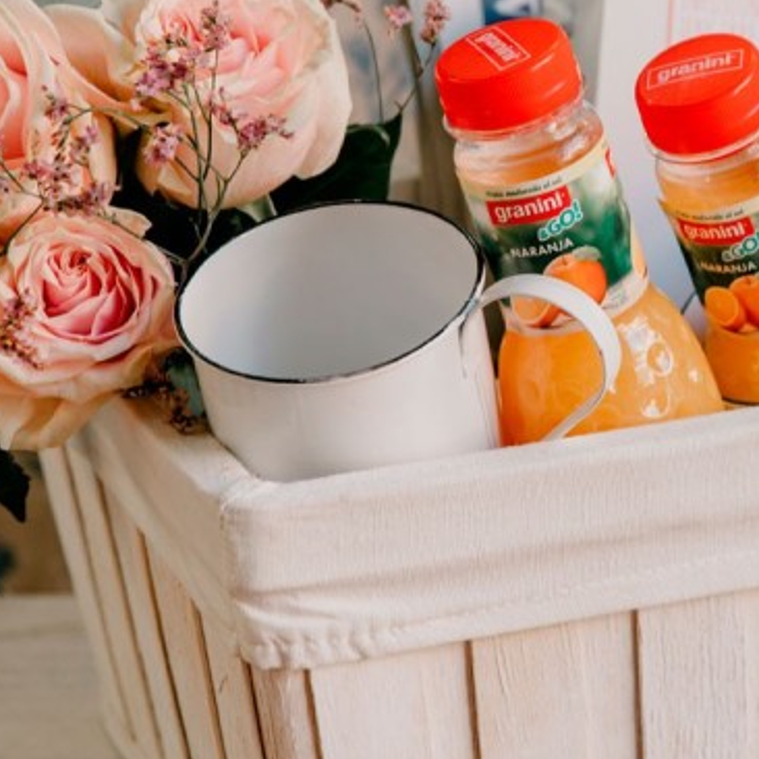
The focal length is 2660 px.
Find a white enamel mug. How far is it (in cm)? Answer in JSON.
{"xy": [359, 341], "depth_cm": 75.3}
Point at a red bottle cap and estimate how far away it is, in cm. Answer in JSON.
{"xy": [507, 75], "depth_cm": 69.7}
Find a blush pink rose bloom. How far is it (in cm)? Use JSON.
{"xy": [245, 79], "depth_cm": 71.8}
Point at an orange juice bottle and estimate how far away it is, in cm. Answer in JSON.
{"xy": [558, 235], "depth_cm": 71.7}
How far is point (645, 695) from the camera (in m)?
0.731
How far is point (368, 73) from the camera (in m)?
1.055
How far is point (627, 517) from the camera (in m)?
0.702
